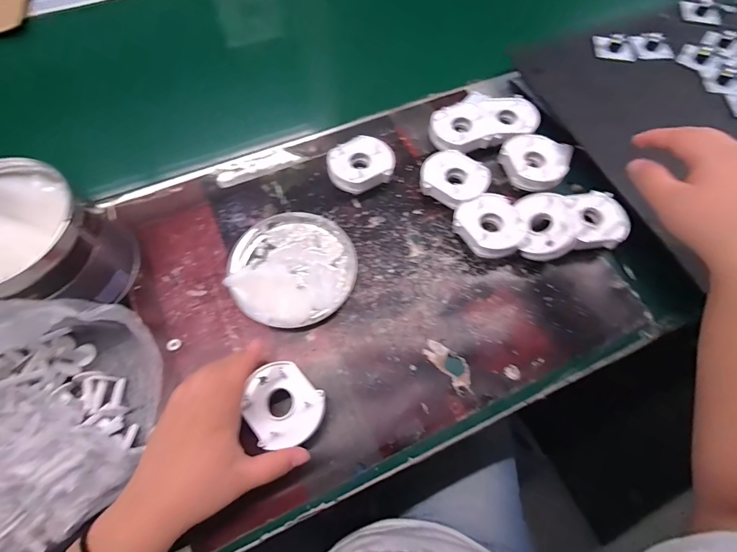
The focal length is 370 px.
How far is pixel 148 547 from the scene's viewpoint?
0.813 feet

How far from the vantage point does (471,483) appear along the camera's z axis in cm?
48.9

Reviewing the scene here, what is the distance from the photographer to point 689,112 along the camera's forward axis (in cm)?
45.0

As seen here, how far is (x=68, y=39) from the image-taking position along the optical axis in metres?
0.62

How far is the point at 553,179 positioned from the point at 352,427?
340 millimetres

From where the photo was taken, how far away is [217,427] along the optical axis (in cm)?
27.6

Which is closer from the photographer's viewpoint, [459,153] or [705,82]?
[459,153]

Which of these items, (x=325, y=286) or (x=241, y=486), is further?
(x=325, y=286)

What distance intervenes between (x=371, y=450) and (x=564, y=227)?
0.29m

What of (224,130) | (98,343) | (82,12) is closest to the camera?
(98,343)

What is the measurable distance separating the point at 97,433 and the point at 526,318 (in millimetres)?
411

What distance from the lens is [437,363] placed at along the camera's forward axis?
35.6cm

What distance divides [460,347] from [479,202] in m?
0.16

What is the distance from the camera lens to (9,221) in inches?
12.95

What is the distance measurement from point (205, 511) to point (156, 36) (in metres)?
0.82

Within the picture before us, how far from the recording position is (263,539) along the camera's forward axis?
0.978 feet

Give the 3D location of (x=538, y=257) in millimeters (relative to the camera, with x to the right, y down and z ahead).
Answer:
(178, -19, 383)

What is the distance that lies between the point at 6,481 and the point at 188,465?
149 mm

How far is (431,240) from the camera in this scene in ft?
1.34

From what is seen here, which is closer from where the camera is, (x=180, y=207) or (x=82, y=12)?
(x=180, y=207)

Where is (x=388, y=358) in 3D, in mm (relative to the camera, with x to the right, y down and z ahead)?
(20, 81, 357)

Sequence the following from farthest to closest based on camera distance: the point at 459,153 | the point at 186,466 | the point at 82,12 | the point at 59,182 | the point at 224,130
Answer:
the point at 224,130 → the point at 82,12 → the point at 459,153 → the point at 59,182 → the point at 186,466

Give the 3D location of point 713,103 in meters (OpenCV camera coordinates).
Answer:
(0.437, -0.219, 0.463)
